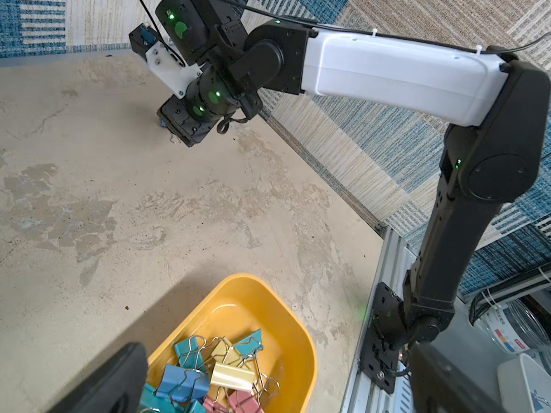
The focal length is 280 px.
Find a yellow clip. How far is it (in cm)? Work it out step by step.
Location: (232, 377)
Opposite edges: (212, 373), (253, 382)
Apparent span = sqrt((253 - 212)**2 + (382 - 373)**2) = 42 px
Physical span ~ 4.9 cm
Distance from the camera = focal length * physical span / apparent span = 280 * 4.9 / 42 = 32.7 cm
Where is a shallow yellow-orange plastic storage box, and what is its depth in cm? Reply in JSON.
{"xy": [242, 307], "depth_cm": 40.6}
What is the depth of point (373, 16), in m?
0.564
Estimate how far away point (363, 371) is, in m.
0.455
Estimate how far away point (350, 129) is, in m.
0.691
